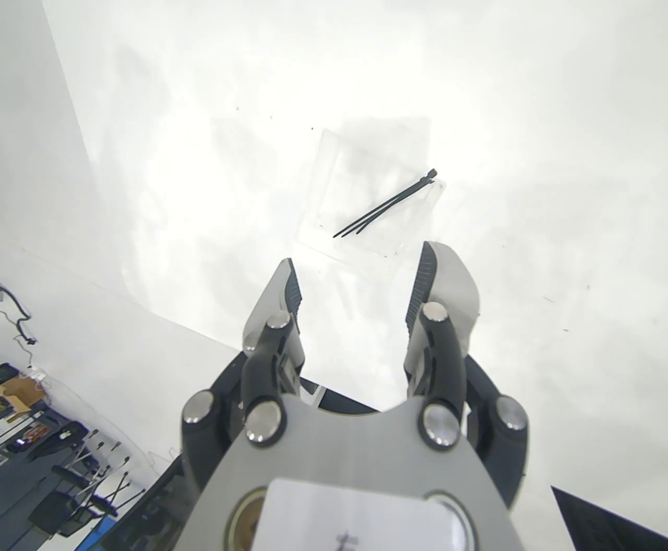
Point to the white table, then give the depth in centimetres. column 522, row 130, 16.5 centimeters
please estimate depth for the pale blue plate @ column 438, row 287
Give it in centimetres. I can't find the pale blue plate in this picture.
At what distance from the camera does pixel column 267, row 105 appear? Give it in centimetres. 20.2 centimeters
closest to cam between pixel column 332, row 33 and pixel column 207, row 62? Pixel column 332, row 33
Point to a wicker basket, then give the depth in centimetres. I can't see the wicker basket here.
